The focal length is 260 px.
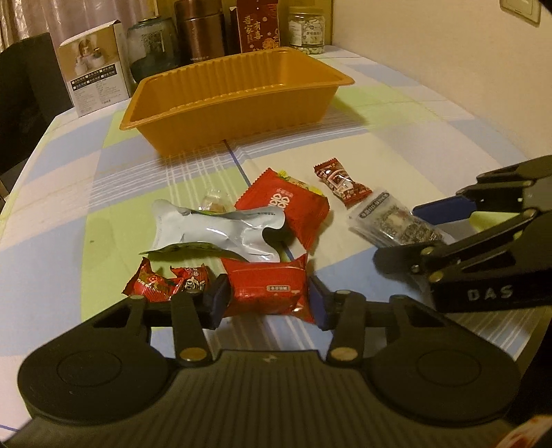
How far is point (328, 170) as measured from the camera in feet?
0.771

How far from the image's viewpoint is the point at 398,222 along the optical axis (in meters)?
0.176

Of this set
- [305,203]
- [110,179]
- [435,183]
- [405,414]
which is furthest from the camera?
[110,179]

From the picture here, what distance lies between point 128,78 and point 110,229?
0.421 m

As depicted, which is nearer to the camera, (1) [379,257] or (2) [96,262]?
(1) [379,257]

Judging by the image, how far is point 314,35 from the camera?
541mm

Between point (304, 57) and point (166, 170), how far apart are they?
0.269m

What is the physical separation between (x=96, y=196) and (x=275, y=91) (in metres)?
0.230

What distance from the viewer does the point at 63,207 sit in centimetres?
23.9

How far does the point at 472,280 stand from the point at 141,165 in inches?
12.70

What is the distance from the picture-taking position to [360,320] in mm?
78

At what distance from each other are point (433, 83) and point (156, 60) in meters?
0.608

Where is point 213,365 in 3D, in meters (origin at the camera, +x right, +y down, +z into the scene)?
(-0.014, 0.037, 0.057)

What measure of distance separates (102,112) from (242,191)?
423mm

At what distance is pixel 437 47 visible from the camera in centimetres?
36.5

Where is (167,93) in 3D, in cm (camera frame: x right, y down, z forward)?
(-17.1, -20.9, 37.3)

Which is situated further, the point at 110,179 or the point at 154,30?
the point at 154,30

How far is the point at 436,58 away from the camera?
1.260ft

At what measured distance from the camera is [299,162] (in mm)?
264

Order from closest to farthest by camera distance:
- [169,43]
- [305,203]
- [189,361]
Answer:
[189,361]
[305,203]
[169,43]

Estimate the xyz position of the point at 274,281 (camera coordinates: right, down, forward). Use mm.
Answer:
(3, 35, 143)

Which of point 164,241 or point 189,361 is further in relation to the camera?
point 164,241

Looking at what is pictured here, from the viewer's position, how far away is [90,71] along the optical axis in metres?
0.373
